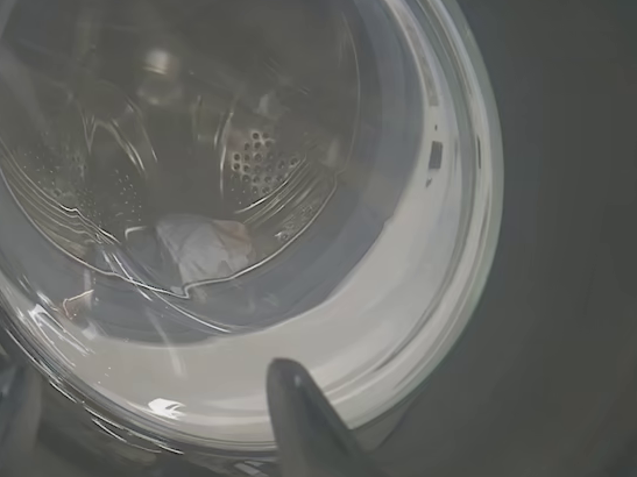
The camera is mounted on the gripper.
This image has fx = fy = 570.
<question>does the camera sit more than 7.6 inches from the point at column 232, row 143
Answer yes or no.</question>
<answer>yes</answer>
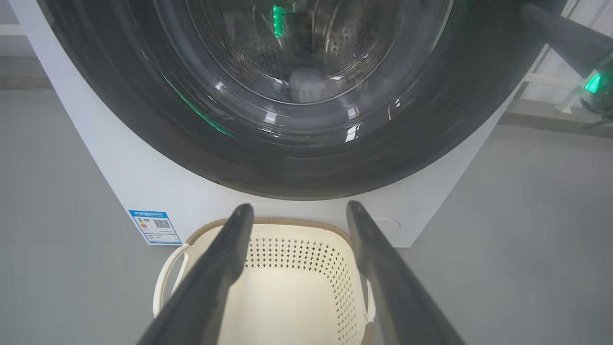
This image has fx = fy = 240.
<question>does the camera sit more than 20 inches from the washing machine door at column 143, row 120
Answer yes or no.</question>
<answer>no</answer>
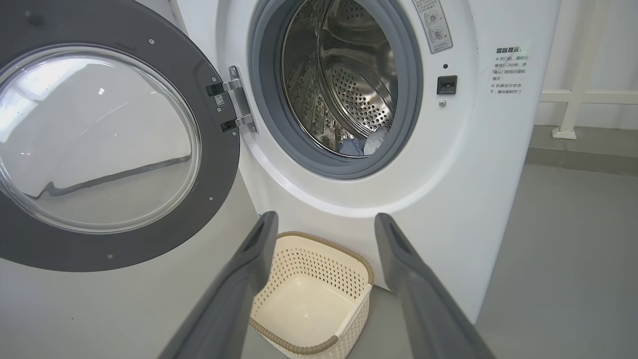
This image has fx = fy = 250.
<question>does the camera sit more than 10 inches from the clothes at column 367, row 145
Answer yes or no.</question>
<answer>yes</answer>
